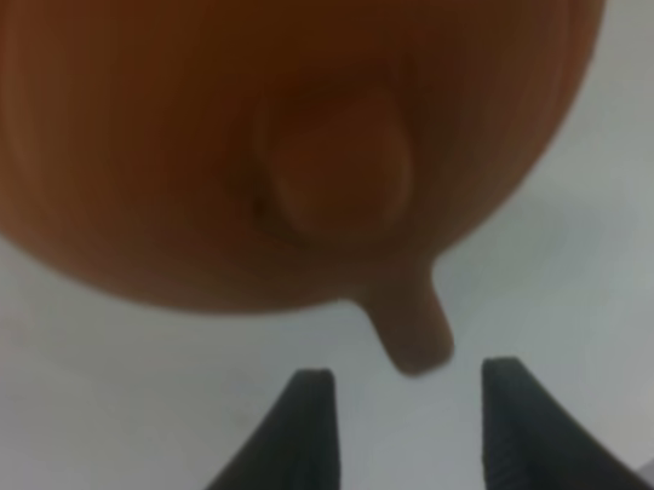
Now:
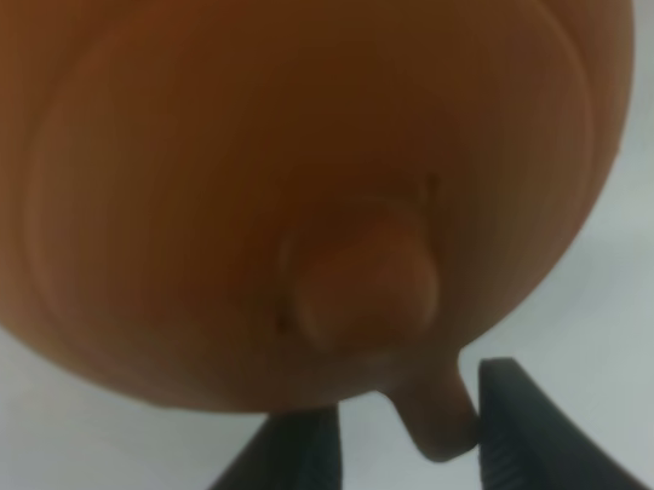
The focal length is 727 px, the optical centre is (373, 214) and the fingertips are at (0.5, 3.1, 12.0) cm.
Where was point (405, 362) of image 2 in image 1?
[375, 260]
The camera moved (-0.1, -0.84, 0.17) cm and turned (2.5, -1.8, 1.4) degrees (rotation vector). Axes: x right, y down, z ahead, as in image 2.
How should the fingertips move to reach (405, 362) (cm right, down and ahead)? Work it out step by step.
In image 1: (375, 260)
Lens distortion: small
Corrected for the turn = (375, 260) rotated by (-2.5, 1.8, -1.4) degrees = (399, 292)
Disparity in y = 292 − 362 = -70 px
Pixels from centre = 292 − 214 = 78 px
Depth = (focal length × move down − pixels from centre × move ahead) / disparity = (727 × (-0.84) − 78 × 0.17) / (-70) = (-610.68 − 13.26) / (-70) = -623.94 / (-70) = 8.9 cm
Right of the camera = (x − centre x) × depth / focal length = (405 − 373) × 8.9 / 727 = 0.4 cm
Down from the camera = (y − centre y) × depth / focal length = (362 − 214) × 8.9 / 727 = 1.8 cm
From the fingertips = (right, down, depth) − fingertips = (0.4, 1.8, 8.9) − (0.5, 3.1, 12.0) = (-0.1, -1.3, -3.1) cm
Between the fingers? no
